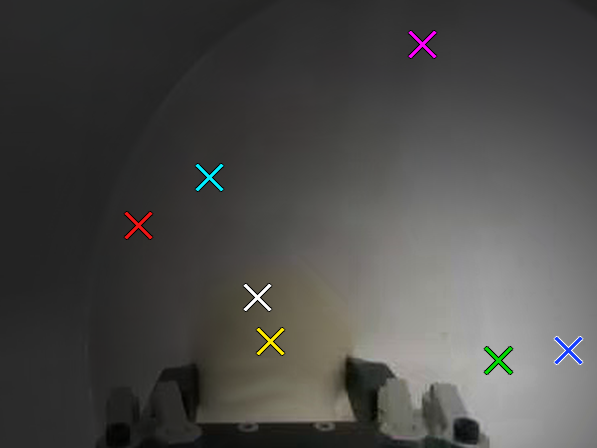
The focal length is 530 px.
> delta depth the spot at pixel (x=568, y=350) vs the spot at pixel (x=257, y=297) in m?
I'd say 0.038 meters.
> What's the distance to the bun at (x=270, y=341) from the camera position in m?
Roughly 0.238 meters from the viewpoint.
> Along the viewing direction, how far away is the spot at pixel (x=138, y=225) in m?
0.208 meters or so.
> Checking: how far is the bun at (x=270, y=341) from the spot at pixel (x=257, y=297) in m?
Estimated: 0.021 meters.
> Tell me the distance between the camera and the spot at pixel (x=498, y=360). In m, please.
Roughly 0.273 meters.
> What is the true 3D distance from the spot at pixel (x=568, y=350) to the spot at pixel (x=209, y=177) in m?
They're about 0.205 meters apart.
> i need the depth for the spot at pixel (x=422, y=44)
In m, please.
I'd estimate 0.240 meters.
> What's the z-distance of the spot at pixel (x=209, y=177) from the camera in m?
It's about 0.221 meters away.
